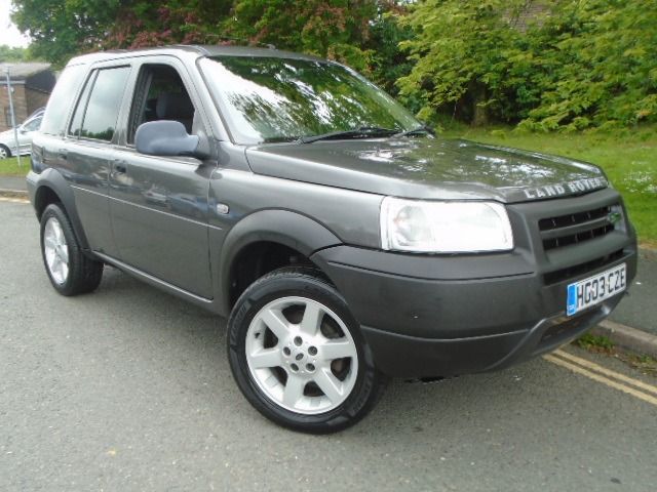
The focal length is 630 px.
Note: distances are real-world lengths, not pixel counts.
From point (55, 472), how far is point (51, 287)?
10.3ft

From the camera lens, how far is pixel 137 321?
471cm

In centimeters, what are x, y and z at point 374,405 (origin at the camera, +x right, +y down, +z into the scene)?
(21, 73, 292)

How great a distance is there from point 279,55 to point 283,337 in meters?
2.14

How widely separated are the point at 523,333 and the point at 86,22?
16.2 meters

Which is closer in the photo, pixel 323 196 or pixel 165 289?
pixel 323 196

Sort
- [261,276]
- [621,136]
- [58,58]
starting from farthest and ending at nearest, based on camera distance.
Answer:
[58,58] > [621,136] > [261,276]

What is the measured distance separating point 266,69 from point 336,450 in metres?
2.33

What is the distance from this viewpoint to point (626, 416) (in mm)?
3293

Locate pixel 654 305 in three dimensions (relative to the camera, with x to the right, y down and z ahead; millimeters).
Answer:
(2421, 446, 4711)

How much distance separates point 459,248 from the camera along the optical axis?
256 centimetres

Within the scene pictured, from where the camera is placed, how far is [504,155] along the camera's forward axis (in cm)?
346

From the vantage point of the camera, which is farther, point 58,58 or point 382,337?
point 58,58

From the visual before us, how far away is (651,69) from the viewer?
19.5ft

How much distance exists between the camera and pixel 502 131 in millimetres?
7375

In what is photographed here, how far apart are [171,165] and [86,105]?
1550mm

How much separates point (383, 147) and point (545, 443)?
5.63 feet

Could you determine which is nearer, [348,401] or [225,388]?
[348,401]

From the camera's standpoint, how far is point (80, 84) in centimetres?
488

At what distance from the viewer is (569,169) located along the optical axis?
10.7 ft

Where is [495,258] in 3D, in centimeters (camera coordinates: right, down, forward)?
(68, 5, 257)

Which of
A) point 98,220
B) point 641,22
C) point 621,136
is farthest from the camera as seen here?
point 621,136

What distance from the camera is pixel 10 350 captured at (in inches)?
164
